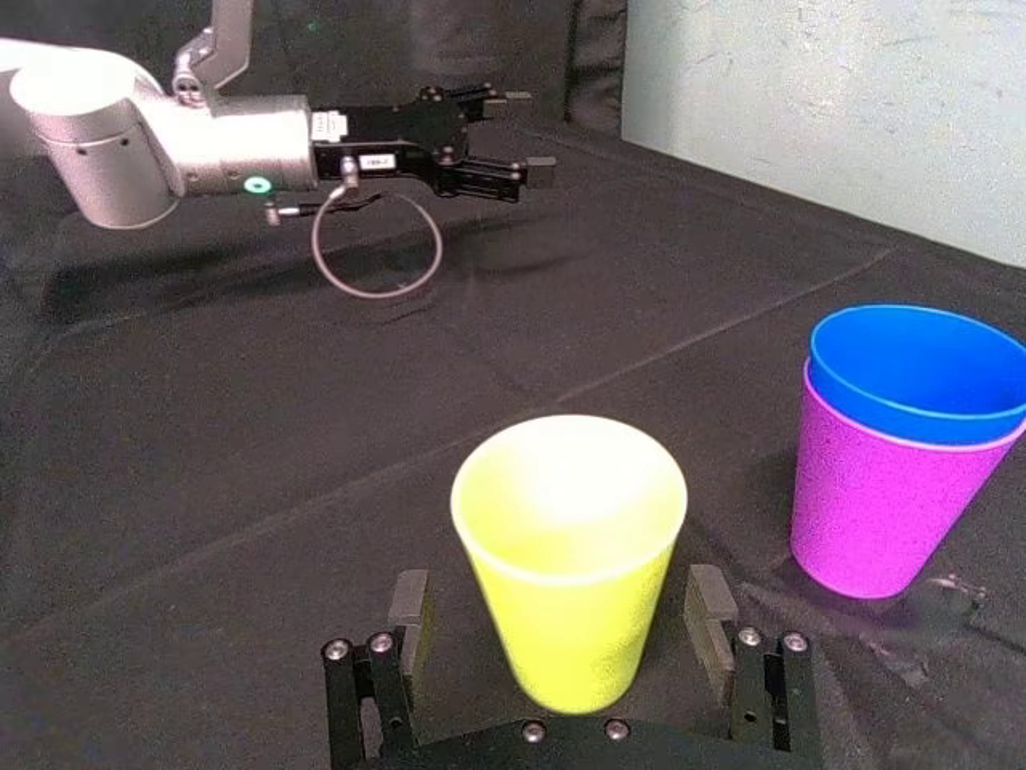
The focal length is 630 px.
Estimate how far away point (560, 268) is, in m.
0.47
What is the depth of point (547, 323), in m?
0.41
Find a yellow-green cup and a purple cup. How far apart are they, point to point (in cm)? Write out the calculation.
Yellow-green cup: pixel (571, 501), depth ~ 20.7 cm
Purple cup: pixel (877, 496), depth ~ 19.3 cm
Offset across the image ~ 9.3 cm
Depth offset = 20.7 - 19.3 = 1.4 cm
Straight-line distance = sqrt(offset across the image**2 + depth offset**2) = sqrt(9.3**2 + 1.4**2) = 9.4 cm
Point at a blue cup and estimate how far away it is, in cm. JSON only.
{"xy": [927, 376], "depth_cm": 22.3}
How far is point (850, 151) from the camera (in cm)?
78.2
